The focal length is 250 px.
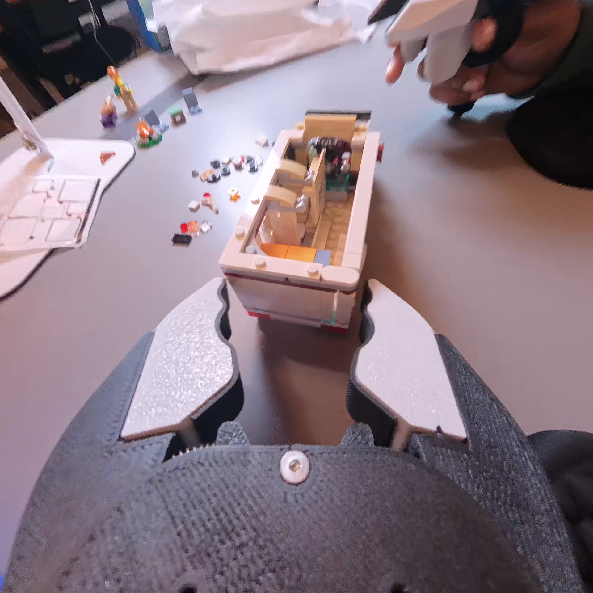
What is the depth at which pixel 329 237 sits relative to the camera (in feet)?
0.543

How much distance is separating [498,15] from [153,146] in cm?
33.9

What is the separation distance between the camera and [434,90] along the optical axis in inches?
9.77

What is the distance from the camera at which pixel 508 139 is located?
24.5cm

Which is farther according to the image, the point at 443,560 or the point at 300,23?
the point at 300,23

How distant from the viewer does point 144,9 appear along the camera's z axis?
41.2cm

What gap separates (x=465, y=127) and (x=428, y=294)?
0.705 feet

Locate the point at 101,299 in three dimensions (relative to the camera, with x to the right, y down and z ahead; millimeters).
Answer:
(-154, 2, 196)

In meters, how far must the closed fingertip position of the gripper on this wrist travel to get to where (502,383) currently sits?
0.131

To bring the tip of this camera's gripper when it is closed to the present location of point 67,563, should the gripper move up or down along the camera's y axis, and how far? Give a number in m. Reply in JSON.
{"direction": "down", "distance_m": 0.050}

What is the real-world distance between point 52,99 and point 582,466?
219.8 centimetres

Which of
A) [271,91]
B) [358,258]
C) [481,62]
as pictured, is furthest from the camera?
[271,91]

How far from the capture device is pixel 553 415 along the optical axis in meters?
0.131

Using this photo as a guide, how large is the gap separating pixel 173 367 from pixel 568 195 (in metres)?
0.306

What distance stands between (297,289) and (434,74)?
228 millimetres

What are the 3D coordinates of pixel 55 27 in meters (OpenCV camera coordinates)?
(-1.171, -1.306, 1.207)

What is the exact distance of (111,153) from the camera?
292 millimetres

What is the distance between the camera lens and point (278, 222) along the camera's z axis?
5.80 inches

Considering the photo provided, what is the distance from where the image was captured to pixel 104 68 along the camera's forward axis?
1.516 m

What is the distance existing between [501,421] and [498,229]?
188 mm

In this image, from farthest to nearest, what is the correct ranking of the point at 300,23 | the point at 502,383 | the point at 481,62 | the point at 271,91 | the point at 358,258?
the point at 300,23, the point at 271,91, the point at 481,62, the point at 502,383, the point at 358,258

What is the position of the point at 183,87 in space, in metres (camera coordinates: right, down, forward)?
(-0.172, -0.317, 0.377)

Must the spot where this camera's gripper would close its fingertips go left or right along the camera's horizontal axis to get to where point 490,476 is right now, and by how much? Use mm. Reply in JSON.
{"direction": "right", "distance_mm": 41}

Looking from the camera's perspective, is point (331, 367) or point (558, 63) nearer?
point (331, 367)

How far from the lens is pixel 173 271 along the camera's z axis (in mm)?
204

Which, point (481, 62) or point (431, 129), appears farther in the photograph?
point (431, 129)

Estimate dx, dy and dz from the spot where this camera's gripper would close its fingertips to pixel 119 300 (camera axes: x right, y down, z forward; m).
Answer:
(-0.138, 0.012, 0.050)
